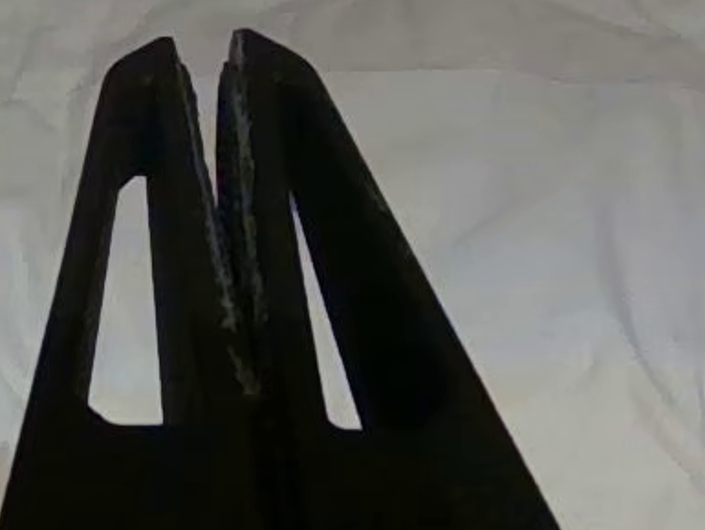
Q: For this image, determine the depth of the spot at <66, 37>. Measure in cm.
A: 46.3 centimetres
Q: For this image, determine the depth of the spot at <550, 393>. Measure in cm.
A: 42.1 centimetres
Q: For this image, determine the depth of the spot at <639, 503>. Measure in cm.
A: 42.4 centimetres
